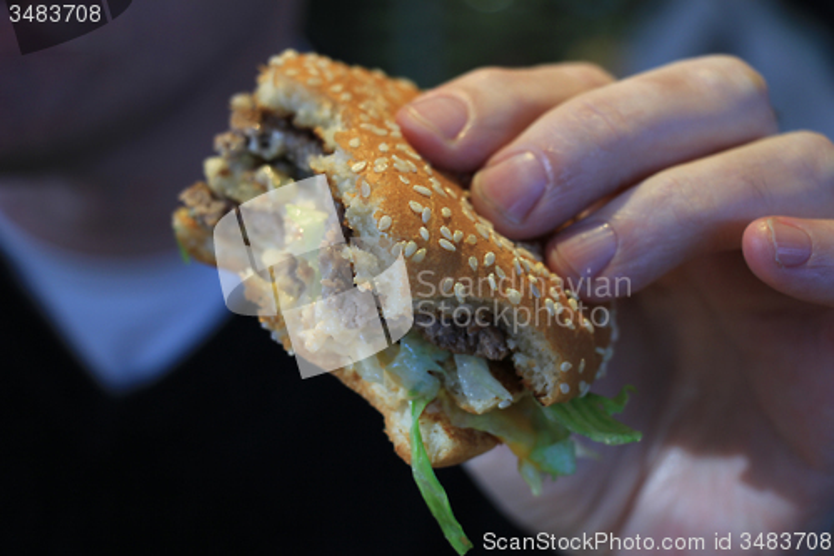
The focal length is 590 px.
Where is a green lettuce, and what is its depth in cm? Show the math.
Position in the image: (434, 485)
Edges: (409, 403), (459, 553)
Apparent size = sqrt((459 - 409)^2 + (553 - 403)^2) = 158 px
True size ≈ 3.3 cm
Distance from the camera = focal length * true size / apparent size = 590 * 3.3 / 158 = 12.3 cm
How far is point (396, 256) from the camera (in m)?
0.109
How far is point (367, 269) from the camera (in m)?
0.112
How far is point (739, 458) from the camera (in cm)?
15.5
